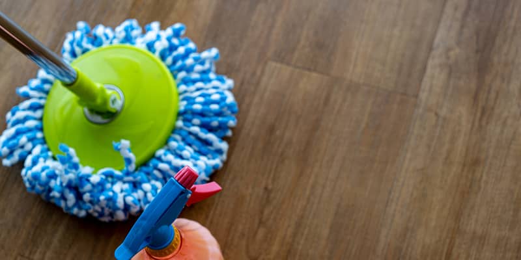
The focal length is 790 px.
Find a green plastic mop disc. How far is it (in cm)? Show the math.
Position in the image: (126, 123)
Opposite edges: (48, 144), (170, 77)
Span in pixels = √((170 − 48)² + (144 − 77)²) = 139 px
Actual span ≈ 16.0 cm
Distance from the camera = focal length × actual span / span in pixels = 790 × 16.0 / 139 = 90.9 cm
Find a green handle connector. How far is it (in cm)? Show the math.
Position in the image: (94, 95)
Opposite edges: (64, 84), (118, 109)
Span in pixels = √((118 − 64)² + (109 − 84)²) = 60 px
Actual span ≈ 6.5 cm
Distance from the camera = focal length × actual span / span in pixels = 790 × 6.5 / 60 = 85.6 cm
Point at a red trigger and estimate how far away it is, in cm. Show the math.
Position in the image: (202, 192)
Opposite edges: (186, 201), (218, 184)
Span in pixels = √((218 − 186)² + (201 − 184)²) = 36 px
Actual span ≈ 3.5 cm
Distance from the camera = focal length × actual span / span in pixels = 790 × 3.5 / 36 = 76.8 cm
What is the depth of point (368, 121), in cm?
94.9
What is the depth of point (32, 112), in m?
0.927
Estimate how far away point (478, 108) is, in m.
0.948
